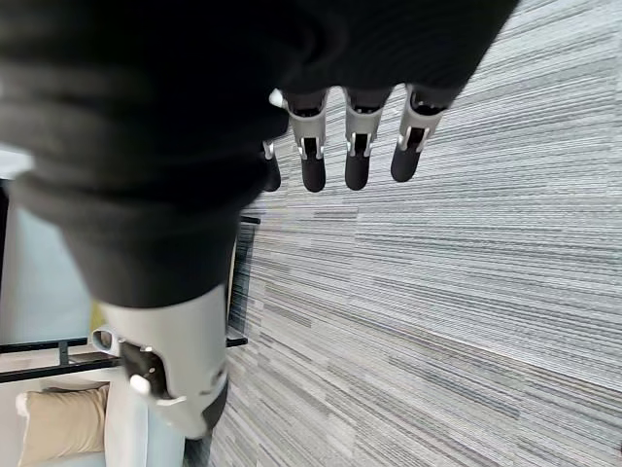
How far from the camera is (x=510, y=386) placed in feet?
1.71

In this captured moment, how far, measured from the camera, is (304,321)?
0.93 meters

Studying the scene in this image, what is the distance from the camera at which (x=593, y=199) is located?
1.514ft

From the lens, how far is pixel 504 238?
1.812 feet

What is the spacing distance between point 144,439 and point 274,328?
70.7 centimetres

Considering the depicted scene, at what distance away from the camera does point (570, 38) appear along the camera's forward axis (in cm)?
49.1

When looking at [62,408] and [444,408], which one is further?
[62,408]

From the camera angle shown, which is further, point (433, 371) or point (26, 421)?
point (26, 421)

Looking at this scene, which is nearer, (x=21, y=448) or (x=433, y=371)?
(x=433, y=371)

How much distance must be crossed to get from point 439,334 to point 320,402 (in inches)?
16.15

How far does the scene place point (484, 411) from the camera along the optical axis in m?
0.55

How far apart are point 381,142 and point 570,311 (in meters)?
0.52

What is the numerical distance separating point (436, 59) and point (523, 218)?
23.41 inches

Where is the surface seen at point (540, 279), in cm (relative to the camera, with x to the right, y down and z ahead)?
(40.4, 5.3, 50.6)

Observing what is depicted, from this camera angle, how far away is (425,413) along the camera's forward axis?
2.065ft

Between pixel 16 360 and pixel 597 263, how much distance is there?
1.51 m

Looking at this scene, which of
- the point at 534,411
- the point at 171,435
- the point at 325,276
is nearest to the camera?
the point at 534,411

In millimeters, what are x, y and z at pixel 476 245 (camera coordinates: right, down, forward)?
(346, -4, 588)

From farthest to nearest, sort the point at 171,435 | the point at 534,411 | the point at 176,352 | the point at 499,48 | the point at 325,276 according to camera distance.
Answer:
the point at 171,435 → the point at 325,276 → the point at 499,48 → the point at 534,411 → the point at 176,352

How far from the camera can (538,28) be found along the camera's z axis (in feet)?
1.74

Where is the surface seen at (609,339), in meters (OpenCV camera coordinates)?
(0.451, 0.132, 0.433)

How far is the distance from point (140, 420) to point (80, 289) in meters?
0.55

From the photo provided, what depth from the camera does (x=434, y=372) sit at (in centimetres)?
62.3
